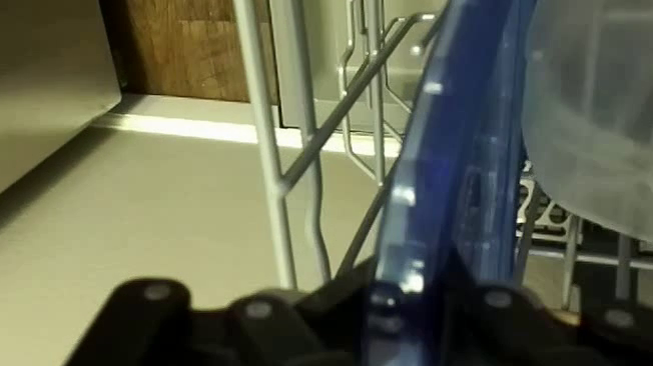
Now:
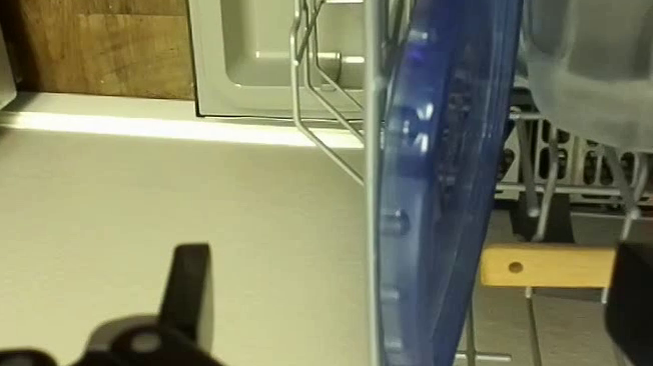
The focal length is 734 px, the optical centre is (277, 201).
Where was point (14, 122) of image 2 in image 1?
[120, 124]
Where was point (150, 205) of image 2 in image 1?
[229, 216]
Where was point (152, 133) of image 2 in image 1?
[244, 140]
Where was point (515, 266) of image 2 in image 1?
hidden
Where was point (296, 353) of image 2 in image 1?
out of view
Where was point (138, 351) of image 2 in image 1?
on the gripper
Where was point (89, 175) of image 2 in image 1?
[177, 181]
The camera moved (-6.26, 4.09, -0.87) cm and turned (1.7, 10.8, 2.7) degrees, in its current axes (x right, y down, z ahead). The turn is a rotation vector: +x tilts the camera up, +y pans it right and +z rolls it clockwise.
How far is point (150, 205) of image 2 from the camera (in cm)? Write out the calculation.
Same point in image 1: (229, 216)
Lens distortion: small
With the camera's turn undone = (229, 216) rotated by (-1.7, -10.8, -2.7) degrees = (88, 244)
Parallax in x = 88 - 150 = -62 px
Pixels from centre = 88 - 277 = -189 px
Depth = (focal length * move right - pixels from centre * move ahead) / parallax = (734 * (-6.26) - (-189) * (-0.87)) / (-62) = (-4594.84 - 164.43) / (-62) = -4759.27 / (-62) = 76.8 cm
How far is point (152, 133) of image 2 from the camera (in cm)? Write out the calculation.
Same point in image 1: (244, 140)
Lens distortion: small
With the camera's turn undone = (244, 140) rotated by (-1.7, -10.8, -2.7) degrees = (100, 166)
Parallax in x = 100 - 152 = -52 px
Pixels from centre = 100 - 277 = -177 px
Depth = (focal length * move right - pixels from centre * move ahead) / parallax = (734 * (-6.26) - (-177) * (-0.87)) / (-52) = (-4594.84 - 153.99) / (-52) = -4748.83 / (-52) = 91.3 cm
